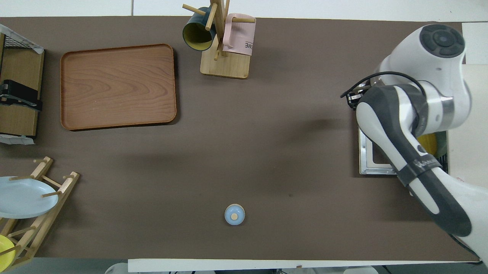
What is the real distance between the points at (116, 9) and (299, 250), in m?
1.006
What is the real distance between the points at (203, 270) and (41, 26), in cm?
97.7
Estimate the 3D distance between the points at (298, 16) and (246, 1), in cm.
18.6
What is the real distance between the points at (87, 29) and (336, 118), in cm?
89.1
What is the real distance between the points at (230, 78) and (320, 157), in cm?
39.5
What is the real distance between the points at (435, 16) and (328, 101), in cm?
47.8
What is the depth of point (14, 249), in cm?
72.8
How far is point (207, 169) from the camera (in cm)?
84.1
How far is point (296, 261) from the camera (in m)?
0.819
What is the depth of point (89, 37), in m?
0.881
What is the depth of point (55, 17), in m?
0.887
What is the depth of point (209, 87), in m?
0.870
